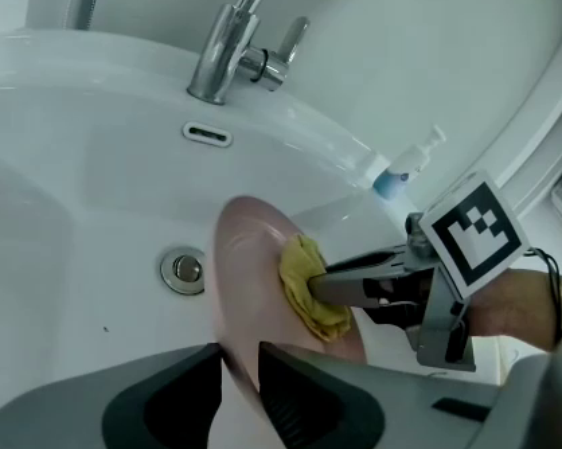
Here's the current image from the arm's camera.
Of the round metal drain seen at [184, 269] and the spot at pixel [414, 256], the more remote from the camera is the round metal drain seen at [184, 269].
The pump bottle seen at [404, 166] appears at a camera distance of 363 mm.
Looking at the spot at pixel [183, 164] and the spot at pixel [404, 108], what sits nearer the lens is the spot at pixel [183, 164].
The picture puts the spot at pixel [144, 346] at a depth of 139 mm.
